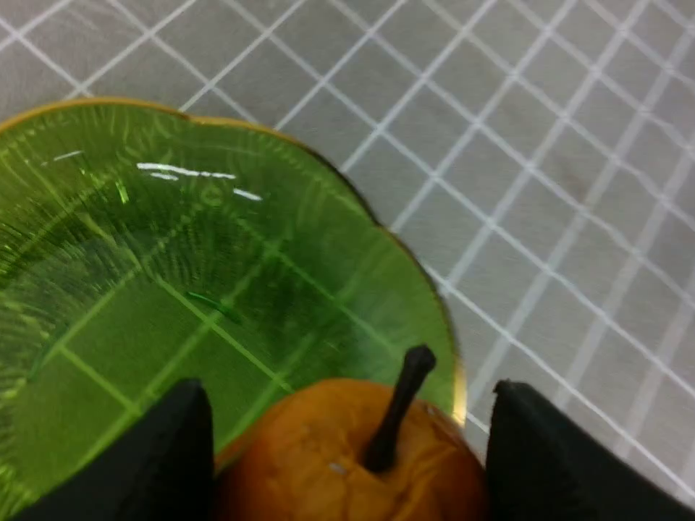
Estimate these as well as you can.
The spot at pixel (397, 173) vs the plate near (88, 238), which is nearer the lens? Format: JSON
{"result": "plate near (88, 238)"}

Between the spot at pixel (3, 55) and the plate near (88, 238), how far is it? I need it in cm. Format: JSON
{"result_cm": 10.8}

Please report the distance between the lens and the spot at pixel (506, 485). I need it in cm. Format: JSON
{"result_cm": 10.6}

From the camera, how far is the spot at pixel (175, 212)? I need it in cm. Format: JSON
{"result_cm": 31.2}

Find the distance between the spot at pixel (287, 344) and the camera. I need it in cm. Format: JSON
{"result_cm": 30.7}

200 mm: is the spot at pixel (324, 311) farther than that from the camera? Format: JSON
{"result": true}

